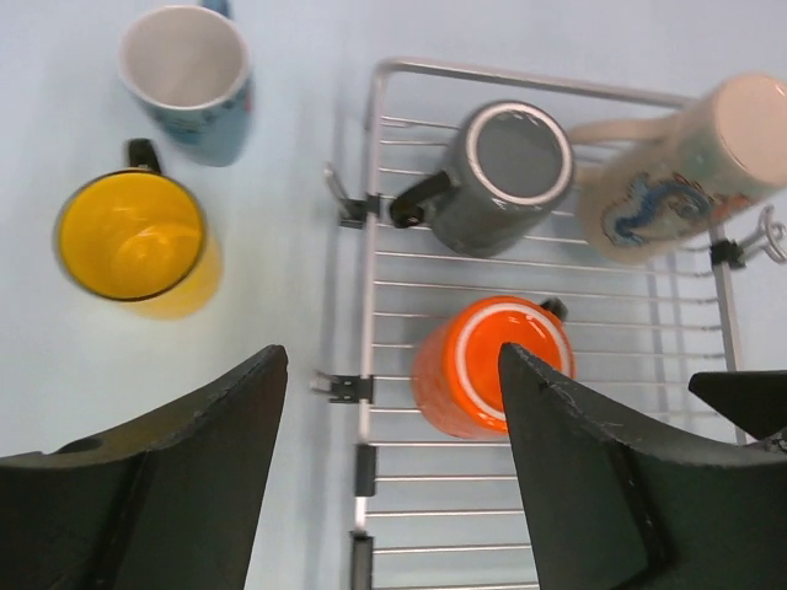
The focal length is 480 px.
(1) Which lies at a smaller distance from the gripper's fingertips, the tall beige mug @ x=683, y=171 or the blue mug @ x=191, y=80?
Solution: The tall beige mug
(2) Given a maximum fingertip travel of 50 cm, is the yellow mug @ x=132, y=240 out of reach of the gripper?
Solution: No
